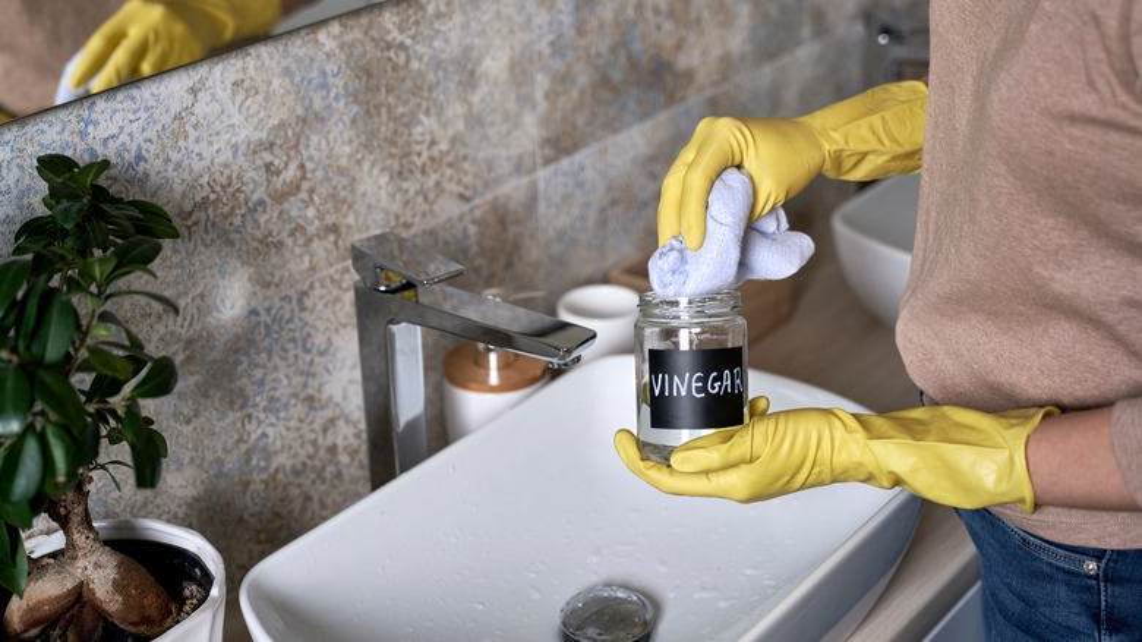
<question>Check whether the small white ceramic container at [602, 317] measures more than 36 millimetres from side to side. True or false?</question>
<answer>true</answer>
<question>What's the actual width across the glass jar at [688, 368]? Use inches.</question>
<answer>3.0 inches</answer>
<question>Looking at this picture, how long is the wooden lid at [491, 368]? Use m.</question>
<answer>0.084 metres</answer>
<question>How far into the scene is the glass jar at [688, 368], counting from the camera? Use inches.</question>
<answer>49.4 inches</answer>
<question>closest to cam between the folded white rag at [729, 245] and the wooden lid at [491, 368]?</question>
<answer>the folded white rag</answer>
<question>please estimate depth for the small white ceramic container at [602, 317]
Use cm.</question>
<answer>164.8 centimetres</answer>
